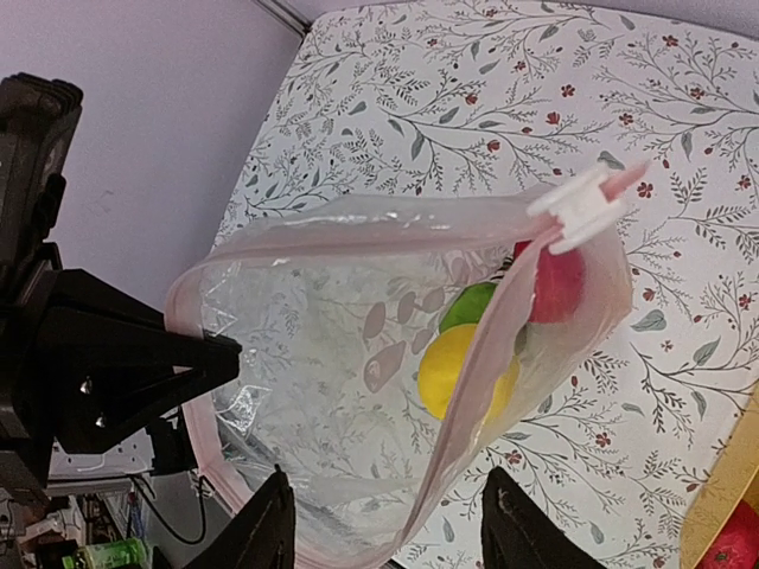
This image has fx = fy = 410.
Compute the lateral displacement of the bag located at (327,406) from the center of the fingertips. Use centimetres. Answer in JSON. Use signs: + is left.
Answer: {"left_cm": 6.5}
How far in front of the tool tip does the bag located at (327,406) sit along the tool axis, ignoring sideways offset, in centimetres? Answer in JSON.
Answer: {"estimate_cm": 30.5}
